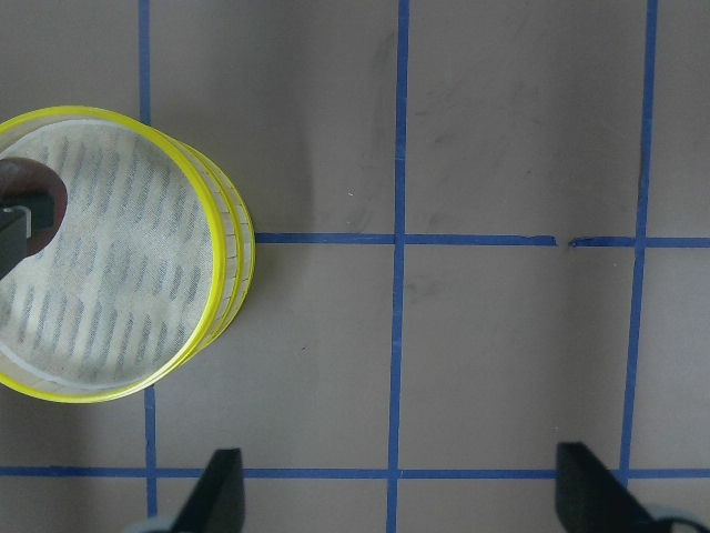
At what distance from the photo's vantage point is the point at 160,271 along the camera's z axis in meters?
0.410

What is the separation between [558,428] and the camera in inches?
20.42

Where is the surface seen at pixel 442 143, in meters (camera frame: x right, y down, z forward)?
(0.077, -0.114, 0.489)

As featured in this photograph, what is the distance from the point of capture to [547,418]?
1.698ft

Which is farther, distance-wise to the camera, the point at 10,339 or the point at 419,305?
the point at 419,305

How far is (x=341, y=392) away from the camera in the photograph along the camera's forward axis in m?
0.512

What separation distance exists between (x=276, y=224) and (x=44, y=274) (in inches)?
7.77

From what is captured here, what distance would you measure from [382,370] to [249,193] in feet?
0.710

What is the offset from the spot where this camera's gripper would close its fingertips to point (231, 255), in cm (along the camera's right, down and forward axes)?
(-11.1, -6.6, 23.4)

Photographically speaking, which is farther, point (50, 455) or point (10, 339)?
point (50, 455)

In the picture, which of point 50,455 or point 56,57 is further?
point 50,455

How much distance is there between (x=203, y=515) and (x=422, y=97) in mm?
440

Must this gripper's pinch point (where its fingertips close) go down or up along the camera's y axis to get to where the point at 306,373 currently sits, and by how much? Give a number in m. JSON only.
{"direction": "down", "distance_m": 0.050}

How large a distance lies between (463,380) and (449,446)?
7.0 cm

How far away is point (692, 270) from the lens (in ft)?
1.656

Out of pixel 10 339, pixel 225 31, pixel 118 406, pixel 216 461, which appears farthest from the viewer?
pixel 118 406

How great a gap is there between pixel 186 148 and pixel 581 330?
0.409 metres

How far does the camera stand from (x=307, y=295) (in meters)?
0.502

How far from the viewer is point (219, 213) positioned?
0.380 m

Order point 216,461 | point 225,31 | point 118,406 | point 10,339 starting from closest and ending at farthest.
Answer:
point 216,461, point 10,339, point 225,31, point 118,406

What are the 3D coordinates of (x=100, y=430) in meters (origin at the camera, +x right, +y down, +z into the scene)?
(-0.262, 0.167, 0.512)

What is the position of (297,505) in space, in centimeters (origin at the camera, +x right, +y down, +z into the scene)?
(-6.5, 24.8, 52.3)

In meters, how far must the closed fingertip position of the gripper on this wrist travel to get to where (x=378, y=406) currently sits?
0.364

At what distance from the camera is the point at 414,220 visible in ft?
1.628

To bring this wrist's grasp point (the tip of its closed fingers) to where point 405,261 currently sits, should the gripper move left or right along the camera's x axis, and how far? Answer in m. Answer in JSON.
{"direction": "right", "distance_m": 0.032}

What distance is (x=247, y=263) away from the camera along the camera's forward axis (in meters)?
0.461

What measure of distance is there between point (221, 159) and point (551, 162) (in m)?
0.317
